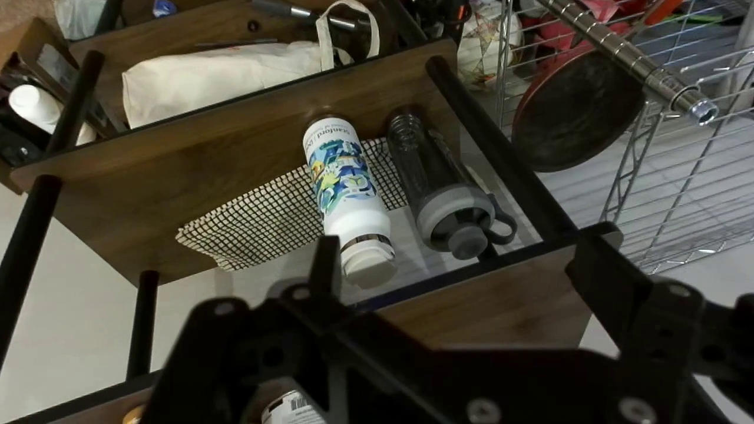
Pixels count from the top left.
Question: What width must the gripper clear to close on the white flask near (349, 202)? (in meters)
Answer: roughly 0.068m

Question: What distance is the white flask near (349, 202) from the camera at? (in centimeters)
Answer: roughly 48.4cm

